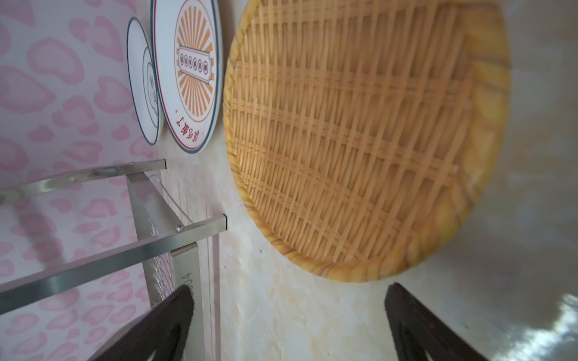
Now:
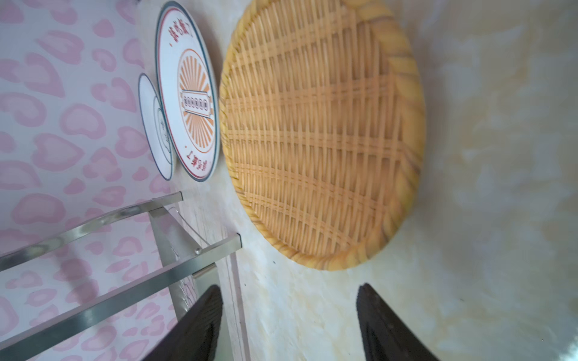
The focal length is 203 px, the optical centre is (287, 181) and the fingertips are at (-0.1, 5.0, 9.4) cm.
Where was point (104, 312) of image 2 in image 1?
[71, 281]
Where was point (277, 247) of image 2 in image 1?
[270, 240]
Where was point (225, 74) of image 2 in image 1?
[241, 29]
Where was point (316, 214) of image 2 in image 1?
[322, 216]
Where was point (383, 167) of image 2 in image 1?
[422, 188]
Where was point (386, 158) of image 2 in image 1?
[428, 179]
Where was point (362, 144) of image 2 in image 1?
[400, 155]
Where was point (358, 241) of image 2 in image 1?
[368, 258]
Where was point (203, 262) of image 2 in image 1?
[184, 241]
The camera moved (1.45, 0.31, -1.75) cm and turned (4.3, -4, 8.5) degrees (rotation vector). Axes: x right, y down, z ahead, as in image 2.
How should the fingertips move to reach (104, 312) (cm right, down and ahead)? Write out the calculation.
In image 1: (71, 281)
Lens distortion: small, but non-square pixels can throw off triangulation
Depth ≈ 19.8 cm
Right of the camera ≈ -17.9 cm
Down from the camera ≈ 12.0 cm
From the fingertips = (right, down, depth) - fingertips = (-17.9, 12.0, 19.8) - (-0.1, 5.0, 9.4) = (-17.8, 7.0, 10.4) cm
Would the fingertips close on that exact spot? no
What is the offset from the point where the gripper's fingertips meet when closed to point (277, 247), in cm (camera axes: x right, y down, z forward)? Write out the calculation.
In image 1: (270, 240)
Lens distortion: small
Without the rotation = (270, 240) rotated by (-4.3, 4, -8.5) degrees = (294, 258)
Shift in x = 294 - 277 = 17 px
Pixels from centre = 294 - 287 = 7 px
Depth = (focal length · move right - pixels from centre · move ahead) / shift = (203 · 1.45 - 7 · (-1.75)) / 17 = (294.35 - (-12.25)) / 17 = 306.6 / 17 = 18.0 cm
Right of the camera ≈ -0.8 cm
Down from the camera ≈ 5.5 cm
From the fingertips = (right, down, depth) - fingertips = (-0.8, 5.5, 18.0) - (-0.1, 5.0, 9.4) = (-0.7, 0.5, 8.6) cm
Would the fingertips close on that exact spot? no
